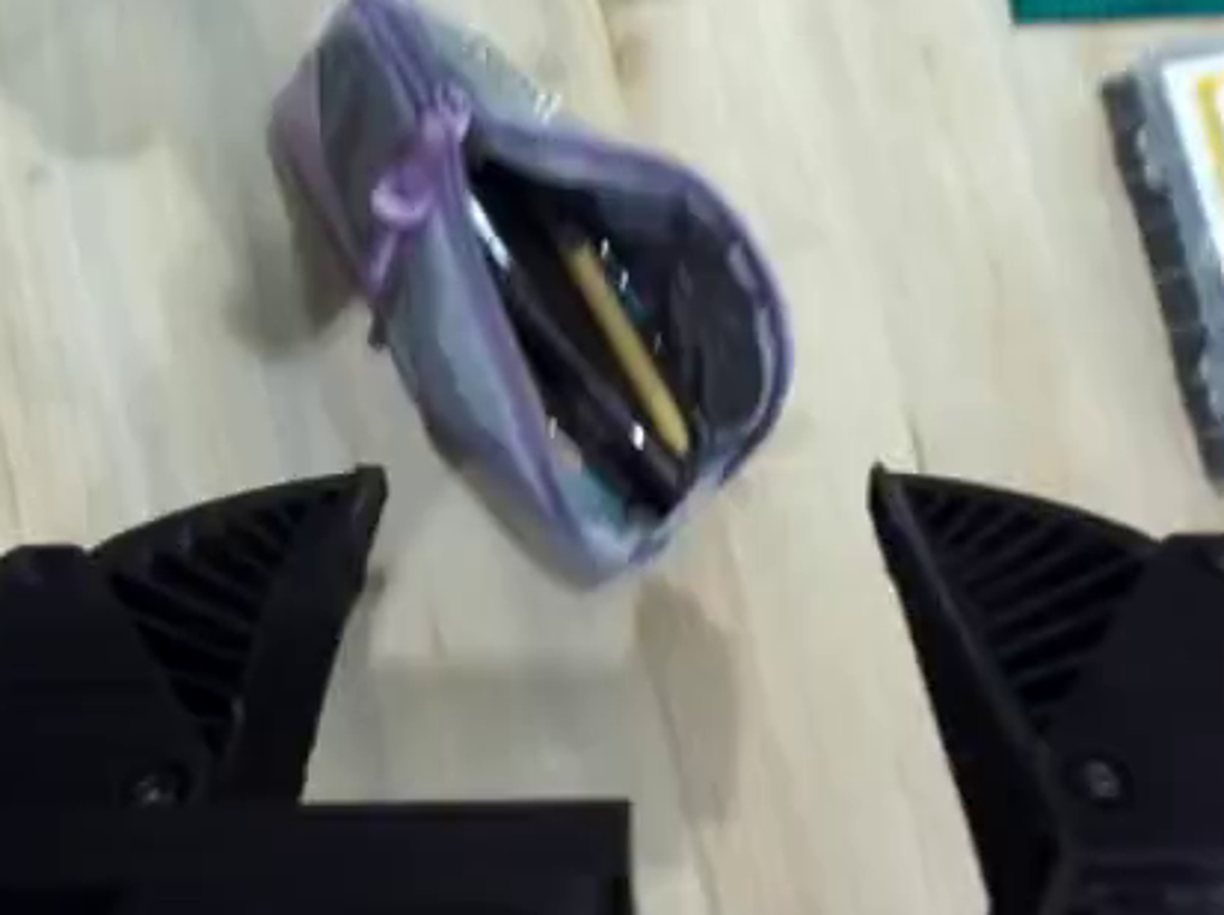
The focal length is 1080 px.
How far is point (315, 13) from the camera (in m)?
0.423
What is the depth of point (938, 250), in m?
0.475
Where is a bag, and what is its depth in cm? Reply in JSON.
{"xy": [523, 232], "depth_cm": 40.0}
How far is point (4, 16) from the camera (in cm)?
39.5
